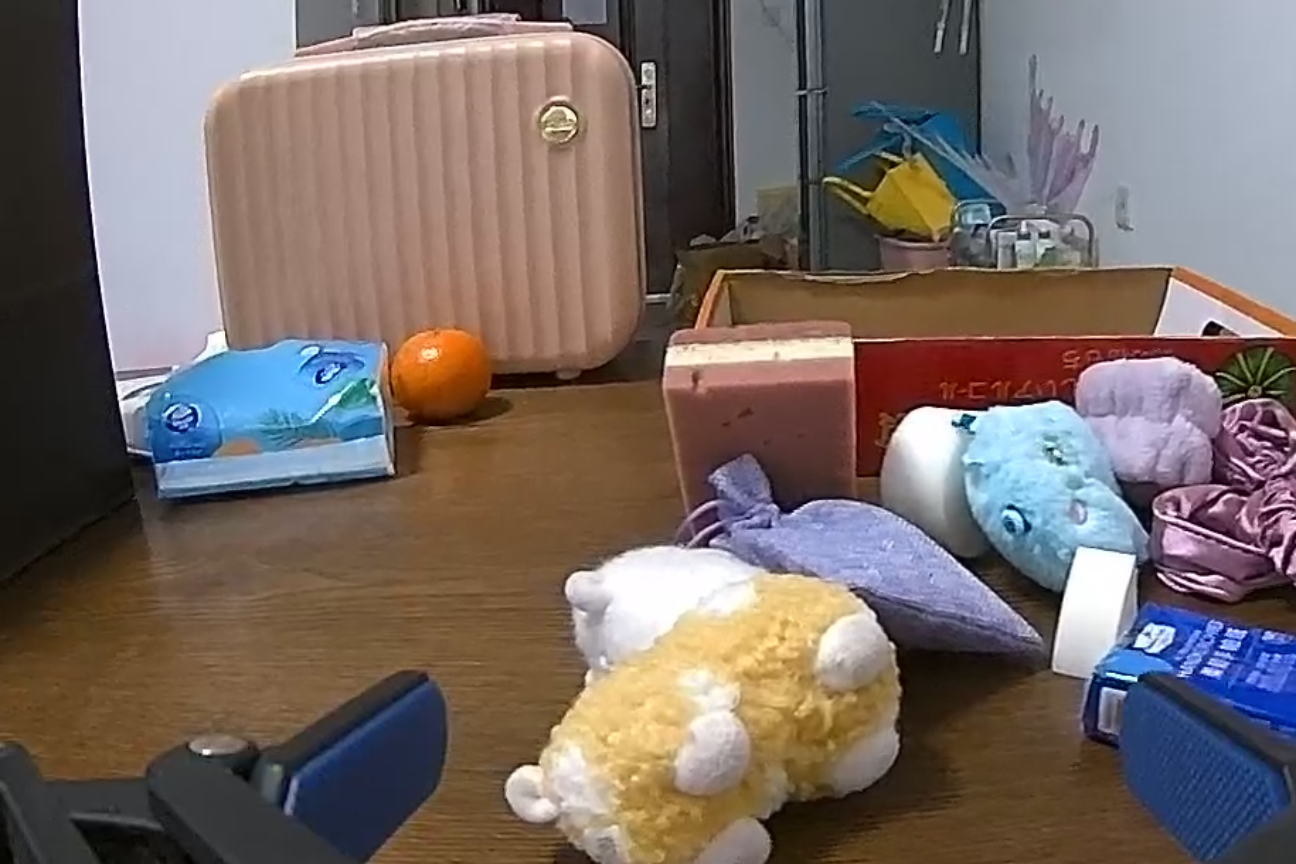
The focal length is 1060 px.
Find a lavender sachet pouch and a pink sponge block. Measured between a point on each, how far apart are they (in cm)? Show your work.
Lavender sachet pouch: pixel (864, 565), depth ≈ 30.5 cm
Pink sponge block: pixel (765, 395), depth ≈ 38.3 cm
Difference in the image plane ≈ 5.9 cm
Depth difference = 38.3 − 30.5 = 7.8 cm
Distance = √(difference in the image plane² + depth difference²) = √(5.9² + 7.8²) = 9.8 cm
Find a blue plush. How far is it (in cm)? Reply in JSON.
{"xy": [1041, 495], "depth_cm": 37.3}
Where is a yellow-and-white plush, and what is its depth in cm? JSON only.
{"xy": [723, 735], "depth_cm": 23.2}
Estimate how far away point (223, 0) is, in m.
2.457
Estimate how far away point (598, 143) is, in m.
0.662
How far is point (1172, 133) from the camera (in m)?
1.821
